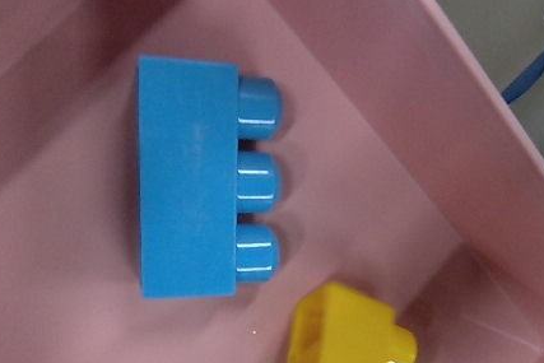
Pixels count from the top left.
**Check whether the width of the blue block is under 98 mm. Return a boolean.**
true

**What's the camera depth reading for the blue block? Report lengths in mm. Tell me briefly.**
Around 229 mm.

**Looking at this picture, how long is the blue block? Report lengths in mm. Tell me briefly.**
Roughly 92 mm.

